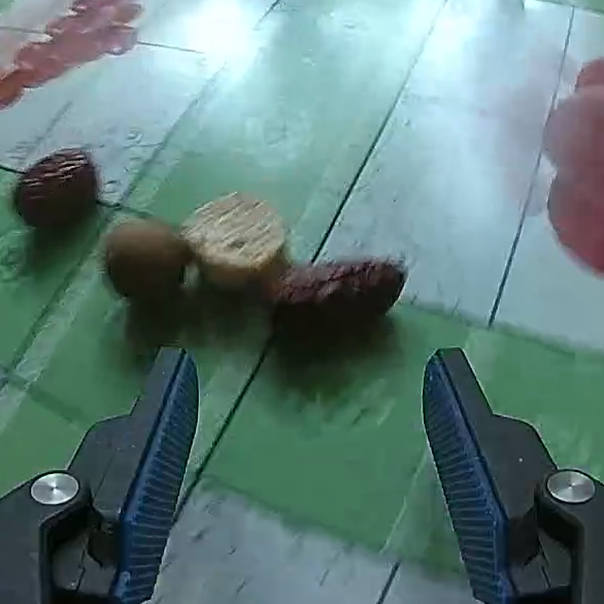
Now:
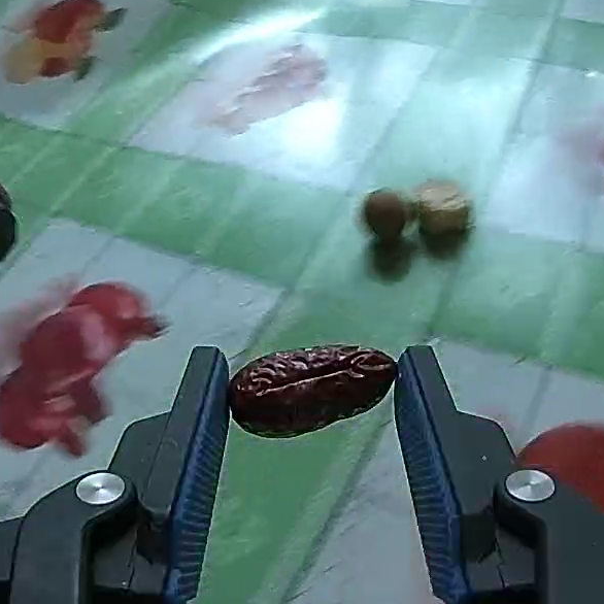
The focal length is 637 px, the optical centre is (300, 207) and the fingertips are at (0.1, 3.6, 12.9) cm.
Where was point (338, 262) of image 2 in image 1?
[79, 336]
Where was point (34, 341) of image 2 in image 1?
out of view
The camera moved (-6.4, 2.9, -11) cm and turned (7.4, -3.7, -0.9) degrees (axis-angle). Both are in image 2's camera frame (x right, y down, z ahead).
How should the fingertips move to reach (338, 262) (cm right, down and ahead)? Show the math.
In image 1: (79, 336)
Lens distortion: large, but it mostly cancels out here
Corrected for the turn = (79, 336) rotated by (-7.4, 3.7, 0.9) degrees = (115, 418)
Shift in x = 115 − 338 = -223 px
Pixels from centre = 115 − 300 = -185 px
Depth = (focal length × move right − pixels from centre × move ahead) ÷ shift = (637 × (-6.4) − (-185) × (-11)) ÷ (-223) = (-4076.8 − 2035) ÷ (-223) = -6111.8 ÷ (-223) = 27.4 cm
Right of the camera = (x − centre x) × depth ÷ focal length = (338 − 300) × 27.4 ÷ 637 = 1.6 cm
Down from the camera = (y − centre y) × depth ÷ focal length = (262 − 207) × 27.4 ÷ 637 = 2.4 cm
Offset = (right, down, depth) − fingertips = (1.6, 2.4, 27.4) − (0.1, 3.6, 12.9) = (1.5, -1.2, 14.5) cm
If I closed now, would that point be between the fingertips? no
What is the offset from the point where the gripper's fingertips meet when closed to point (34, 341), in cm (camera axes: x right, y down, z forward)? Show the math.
In image 1: out of view, so can't triangulate
Estimated depth ≈ 26.2 cm
Right of the camera ≈ -11.8 cm
Down from the camera ≈ 6.0 cm
Offset = (right, down, depth) − fingertips = (-11.8, 6.0, 26.2) − (0.1, 3.6, 12.9) = (-11.9, 2.4, 13.3) cm
If I closed now, would that point be between the fingertips? no
